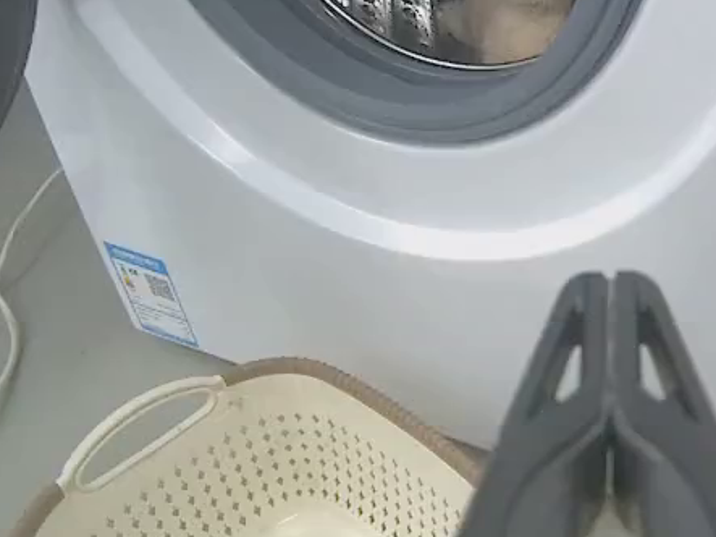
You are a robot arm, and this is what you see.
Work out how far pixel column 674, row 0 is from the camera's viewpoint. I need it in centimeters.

37.2 centimeters, roughly.

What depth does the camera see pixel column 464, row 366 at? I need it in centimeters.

It's roughly 61.9 centimeters from the lens.

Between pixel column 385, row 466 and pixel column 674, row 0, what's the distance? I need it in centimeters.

Around 39.7 centimeters, point to point.

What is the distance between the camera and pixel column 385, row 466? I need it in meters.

About 0.614 meters.

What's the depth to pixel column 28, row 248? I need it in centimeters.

Around 106.0 centimeters.

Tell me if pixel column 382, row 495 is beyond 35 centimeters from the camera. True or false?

True

